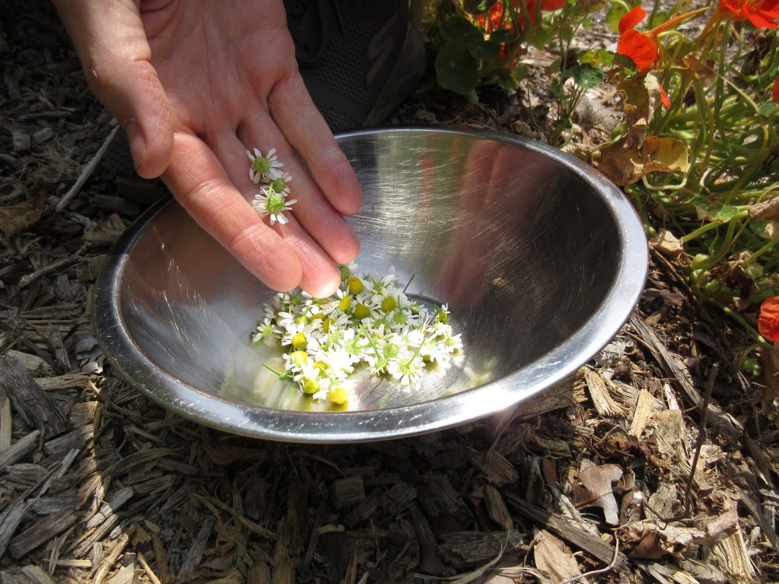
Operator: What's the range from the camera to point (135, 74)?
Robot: It's roughly 298 millimetres from the lens.
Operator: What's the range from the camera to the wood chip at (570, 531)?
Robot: It's roughly 314 millimetres from the lens.
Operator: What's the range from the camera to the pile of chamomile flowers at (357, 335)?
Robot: It's roughly 357 millimetres from the lens.
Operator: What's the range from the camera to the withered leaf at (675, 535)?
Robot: It's roughly 316 millimetres from the lens.
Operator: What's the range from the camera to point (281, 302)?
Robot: It's roughly 371 millimetres from the lens.
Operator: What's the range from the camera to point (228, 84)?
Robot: It's roughly 365 millimetres from the lens.
